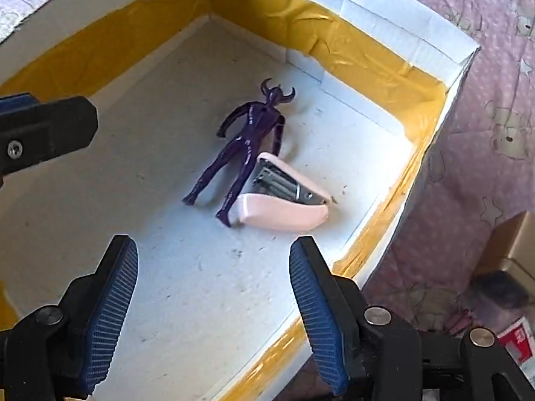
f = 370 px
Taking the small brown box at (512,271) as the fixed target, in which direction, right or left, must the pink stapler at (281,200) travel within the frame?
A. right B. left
A
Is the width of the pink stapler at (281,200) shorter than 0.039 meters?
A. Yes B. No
B
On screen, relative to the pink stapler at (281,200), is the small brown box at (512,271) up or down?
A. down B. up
A
